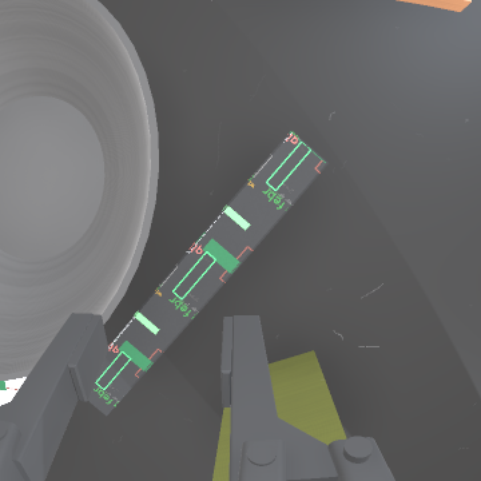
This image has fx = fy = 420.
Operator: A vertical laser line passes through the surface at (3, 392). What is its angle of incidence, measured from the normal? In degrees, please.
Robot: About 0 deg
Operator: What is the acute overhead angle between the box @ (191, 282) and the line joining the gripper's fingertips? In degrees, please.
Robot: About 49 deg
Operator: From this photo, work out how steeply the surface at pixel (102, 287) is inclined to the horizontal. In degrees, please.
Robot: About 60 deg
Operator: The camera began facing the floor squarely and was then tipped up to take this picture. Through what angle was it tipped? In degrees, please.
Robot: About 6 deg
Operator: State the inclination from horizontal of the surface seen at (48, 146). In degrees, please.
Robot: About 0 deg
